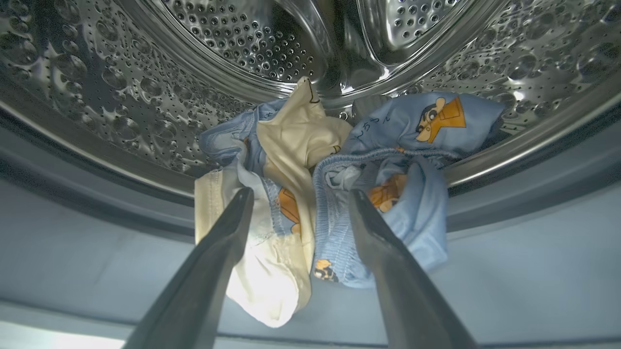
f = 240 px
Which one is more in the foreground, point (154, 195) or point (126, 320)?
Point (126, 320)
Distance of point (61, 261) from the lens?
Around 121 millimetres
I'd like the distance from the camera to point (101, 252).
Around 136 millimetres
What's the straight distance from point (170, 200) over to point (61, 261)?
Around 69 millimetres
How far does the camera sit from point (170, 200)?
Around 179 millimetres
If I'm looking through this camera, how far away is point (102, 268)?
Around 134 millimetres
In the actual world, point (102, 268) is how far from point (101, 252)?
Around 10 millimetres
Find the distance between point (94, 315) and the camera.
Around 123 millimetres
